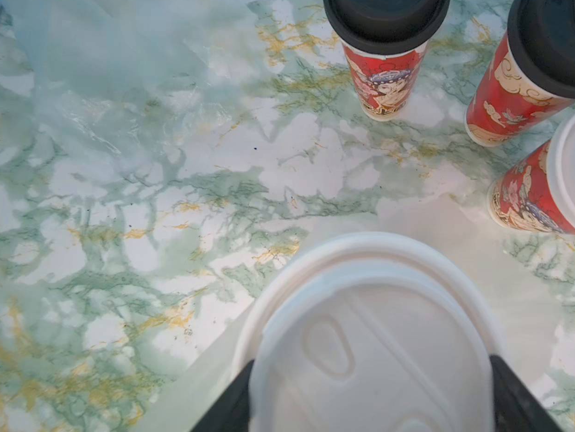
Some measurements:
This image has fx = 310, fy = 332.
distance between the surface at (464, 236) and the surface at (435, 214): 41 mm
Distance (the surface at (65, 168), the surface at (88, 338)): 191 mm
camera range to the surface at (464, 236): 320 mm
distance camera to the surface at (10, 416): 434 mm
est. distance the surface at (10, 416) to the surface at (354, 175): 453 mm
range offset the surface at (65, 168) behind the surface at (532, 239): 151 mm
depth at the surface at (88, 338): 421 mm
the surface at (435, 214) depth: 330 mm
